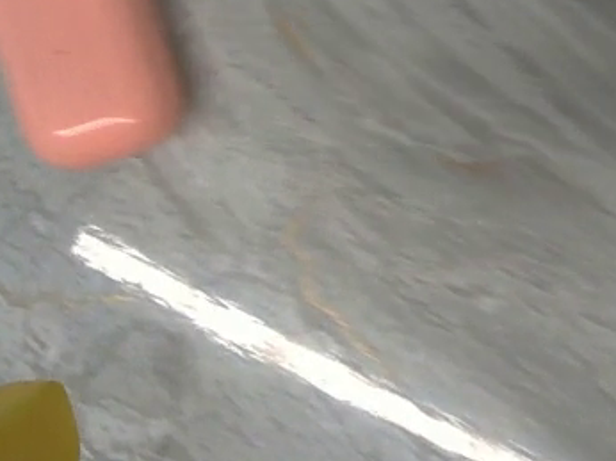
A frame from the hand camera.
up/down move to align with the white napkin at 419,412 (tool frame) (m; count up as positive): can't see any white napkin
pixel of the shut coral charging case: 82,70
